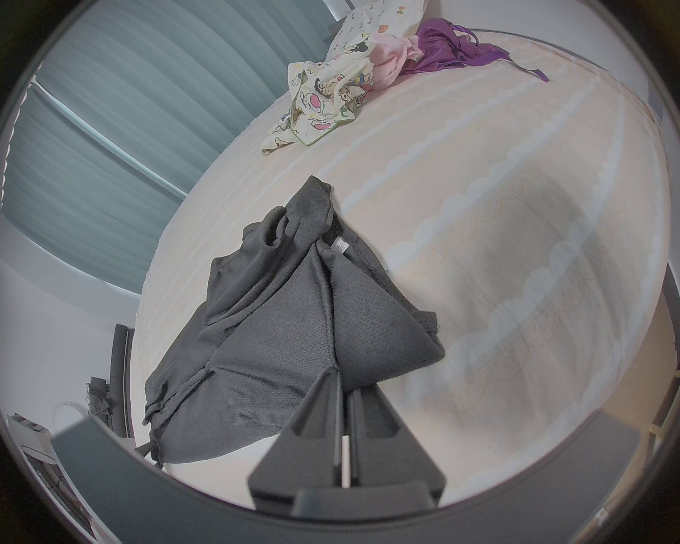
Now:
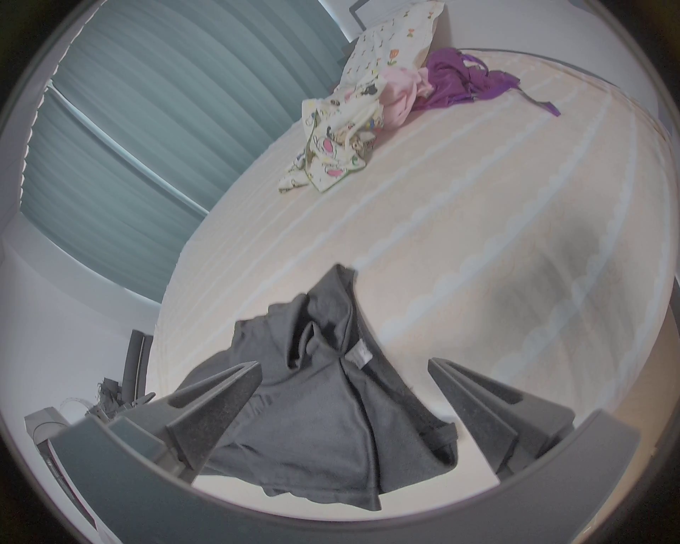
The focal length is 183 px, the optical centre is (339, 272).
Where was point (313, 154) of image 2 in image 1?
[300, 112]
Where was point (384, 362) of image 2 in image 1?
[393, 291]
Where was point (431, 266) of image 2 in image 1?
[435, 190]
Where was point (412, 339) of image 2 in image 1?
[424, 264]
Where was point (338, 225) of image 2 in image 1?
[327, 168]
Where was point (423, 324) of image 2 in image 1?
[434, 246]
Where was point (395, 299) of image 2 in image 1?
[398, 225]
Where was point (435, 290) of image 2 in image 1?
[443, 212]
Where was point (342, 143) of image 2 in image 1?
[331, 96]
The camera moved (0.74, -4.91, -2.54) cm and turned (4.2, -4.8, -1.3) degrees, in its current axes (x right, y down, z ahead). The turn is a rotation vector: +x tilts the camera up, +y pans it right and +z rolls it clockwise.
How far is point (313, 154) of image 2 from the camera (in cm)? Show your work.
Same point in image 1: (300, 112)
Lens distortion: too large to triangulate
Depth ≈ 33.3 cm
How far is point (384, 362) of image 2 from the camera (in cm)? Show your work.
Same point in image 1: (393, 291)
Lens distortion: too large to triangulate
Depth ≈ 13.2 cm
